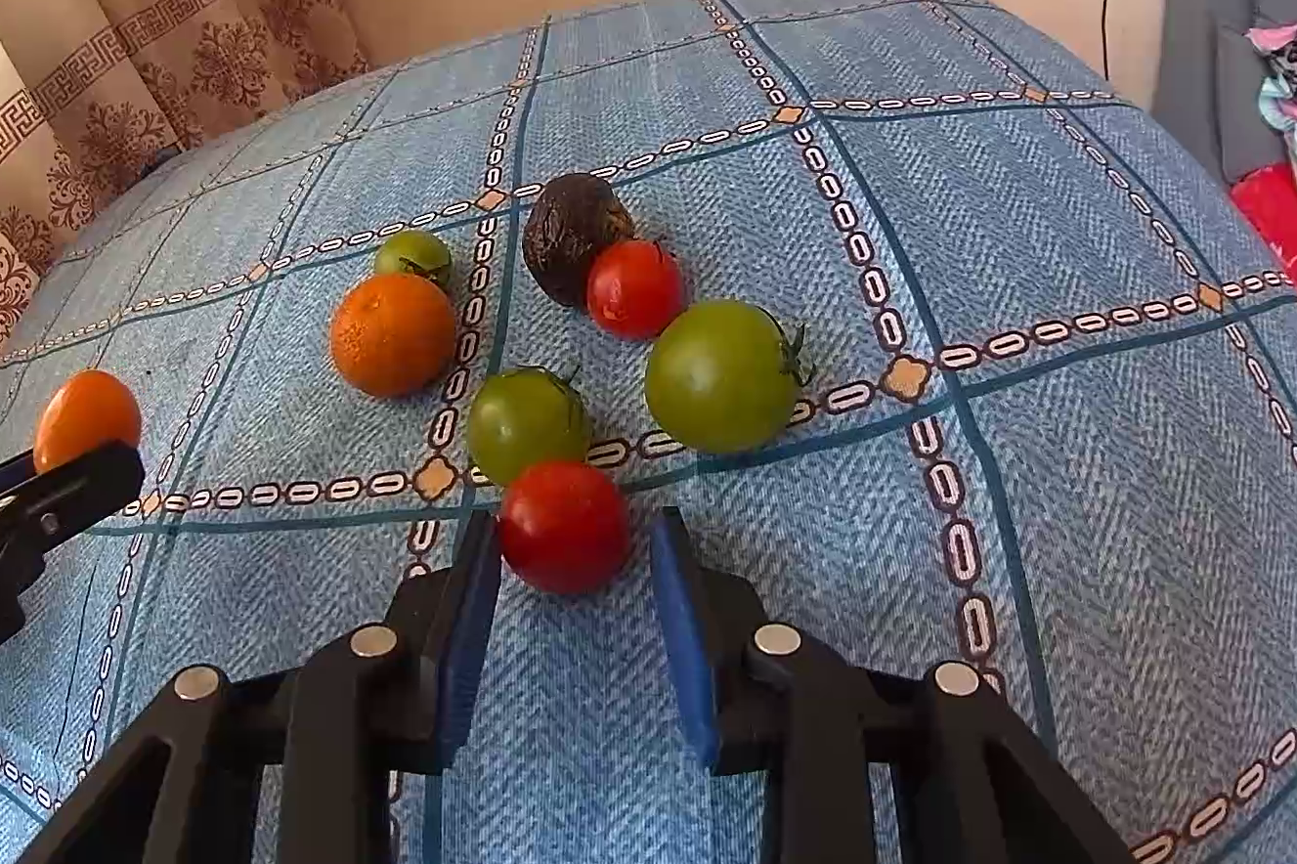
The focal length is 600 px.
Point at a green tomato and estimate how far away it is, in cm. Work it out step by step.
Location: (529, 418)
Edges: (467, 440), (582, 404)
Size in the image = √((582 - 467)² + (440 - 404)²) = 121 px
Real size ≈ 2.9 cm
Depth = focal length × real size / size in the image = 600 × 2.9 / 121 = 14.4 cm
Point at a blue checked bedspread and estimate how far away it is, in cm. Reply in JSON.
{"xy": [952, 153], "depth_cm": 18.1}
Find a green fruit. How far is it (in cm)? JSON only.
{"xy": [410, 250], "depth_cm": 19.9}
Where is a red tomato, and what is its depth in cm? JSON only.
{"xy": [561, 515], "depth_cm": 11.5}
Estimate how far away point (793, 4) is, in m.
0.309
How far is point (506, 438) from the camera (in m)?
0.138
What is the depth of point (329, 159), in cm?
32.7
